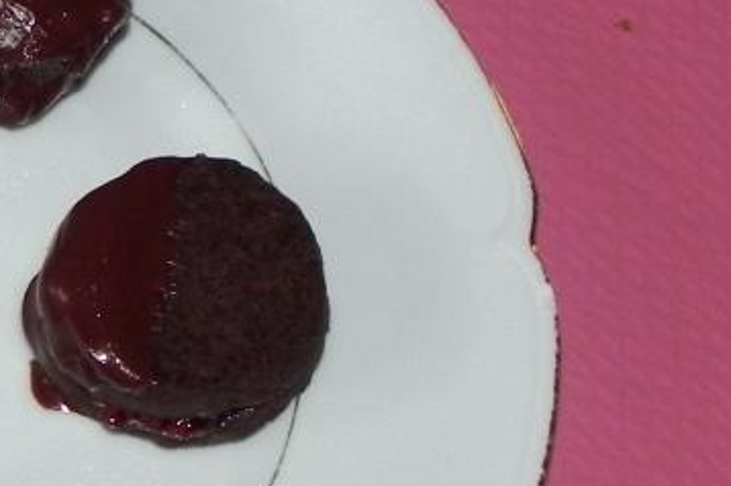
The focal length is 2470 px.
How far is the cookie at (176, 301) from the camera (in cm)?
42.4
